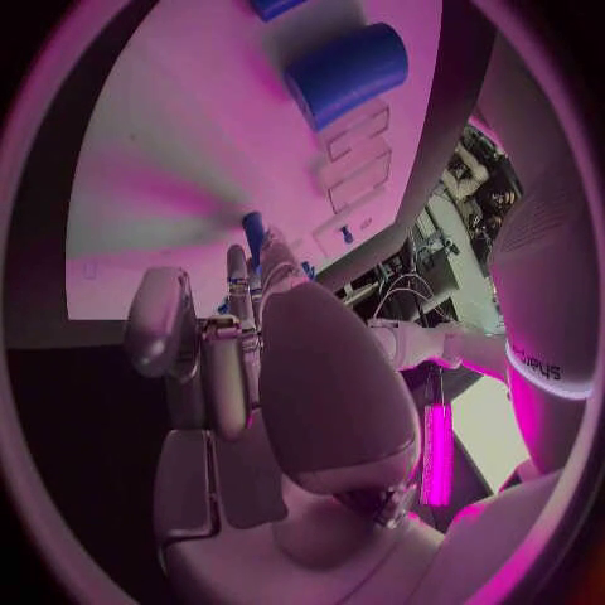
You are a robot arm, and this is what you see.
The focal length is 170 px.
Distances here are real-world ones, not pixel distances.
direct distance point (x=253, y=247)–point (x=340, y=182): 89 millimeters
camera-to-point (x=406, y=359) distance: 361 millimeters
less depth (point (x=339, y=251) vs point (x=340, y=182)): point (x=340, y=182)
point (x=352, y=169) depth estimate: 128 millimeters
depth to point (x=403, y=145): 137 millimeters
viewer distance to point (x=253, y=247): 127 millimeters
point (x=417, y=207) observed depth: 320 millimeters
